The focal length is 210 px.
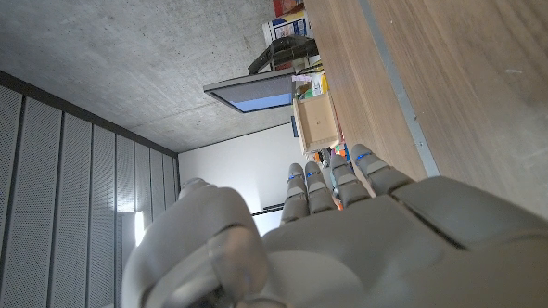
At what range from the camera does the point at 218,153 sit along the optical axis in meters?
2.50

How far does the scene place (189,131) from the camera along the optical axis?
2.15 metres

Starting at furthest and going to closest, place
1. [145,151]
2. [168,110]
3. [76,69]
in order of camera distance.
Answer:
[145,151] → [168,110] → [76,69]

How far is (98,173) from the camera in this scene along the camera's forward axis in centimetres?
149.2

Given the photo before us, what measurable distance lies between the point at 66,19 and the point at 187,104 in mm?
836

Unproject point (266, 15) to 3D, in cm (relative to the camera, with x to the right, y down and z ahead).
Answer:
(-4.2, -69.4, 113.9)

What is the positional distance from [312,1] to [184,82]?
1.21 metres

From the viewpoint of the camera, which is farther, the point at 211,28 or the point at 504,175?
the point at 211,28

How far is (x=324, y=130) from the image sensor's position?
23.90 inches

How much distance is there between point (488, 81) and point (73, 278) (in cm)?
186.9

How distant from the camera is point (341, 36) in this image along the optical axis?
37.7cm

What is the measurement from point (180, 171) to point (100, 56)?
5.080 ft

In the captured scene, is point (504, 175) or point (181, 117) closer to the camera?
point (504, 175)

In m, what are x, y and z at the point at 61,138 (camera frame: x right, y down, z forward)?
(-1.400, -0.092, 1.304)

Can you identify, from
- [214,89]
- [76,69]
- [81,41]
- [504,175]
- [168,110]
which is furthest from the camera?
[168,110]

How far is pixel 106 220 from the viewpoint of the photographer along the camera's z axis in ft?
4.81

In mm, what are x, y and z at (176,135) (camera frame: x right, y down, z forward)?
(-1039, -176, 2154)

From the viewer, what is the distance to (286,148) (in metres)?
2.42

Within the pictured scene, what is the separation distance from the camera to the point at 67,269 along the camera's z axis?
1.17 metres

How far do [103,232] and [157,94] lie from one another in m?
1.00

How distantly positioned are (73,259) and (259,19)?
5.675 feet

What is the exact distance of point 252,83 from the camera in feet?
2.73

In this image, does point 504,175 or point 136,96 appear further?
point 136,96
